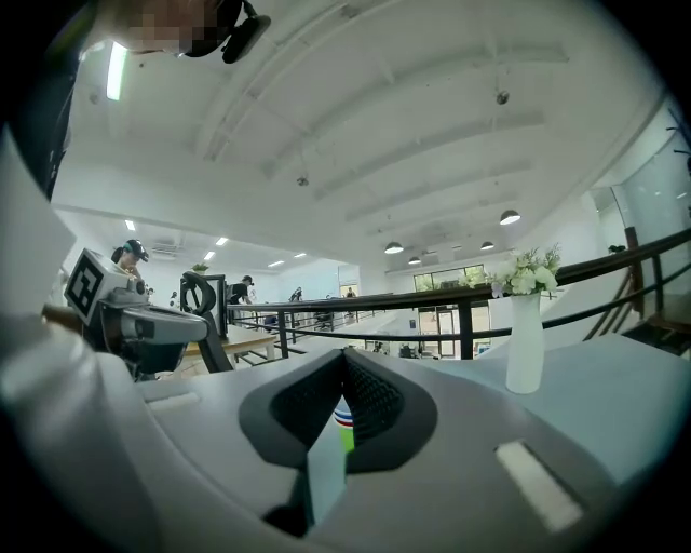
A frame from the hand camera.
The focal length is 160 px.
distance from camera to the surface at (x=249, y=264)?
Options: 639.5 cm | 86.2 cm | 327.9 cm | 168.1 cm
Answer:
639.5 cm
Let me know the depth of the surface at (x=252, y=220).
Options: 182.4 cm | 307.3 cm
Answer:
307.3 cm
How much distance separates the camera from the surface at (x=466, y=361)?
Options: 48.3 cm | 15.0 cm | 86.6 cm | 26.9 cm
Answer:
48.3 cm
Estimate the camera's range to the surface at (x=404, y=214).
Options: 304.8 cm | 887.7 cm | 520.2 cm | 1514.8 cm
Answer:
520.2 cm
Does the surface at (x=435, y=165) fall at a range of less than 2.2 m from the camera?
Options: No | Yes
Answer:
No
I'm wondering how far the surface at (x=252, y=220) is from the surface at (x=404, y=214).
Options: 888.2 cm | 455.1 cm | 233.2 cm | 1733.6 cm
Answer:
455.1 cm
